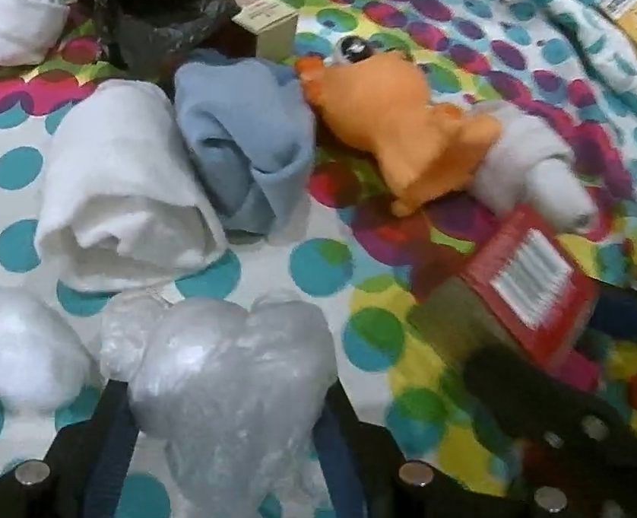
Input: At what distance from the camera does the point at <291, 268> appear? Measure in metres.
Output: 0.17 metres
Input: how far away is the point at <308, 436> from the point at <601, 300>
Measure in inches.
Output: 5 inches
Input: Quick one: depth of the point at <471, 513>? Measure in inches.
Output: 3 inches
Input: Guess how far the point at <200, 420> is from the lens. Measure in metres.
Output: 0.08 metres
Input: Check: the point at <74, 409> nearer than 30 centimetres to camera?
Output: yep
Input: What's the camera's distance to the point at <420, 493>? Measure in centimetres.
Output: 7 centimetres
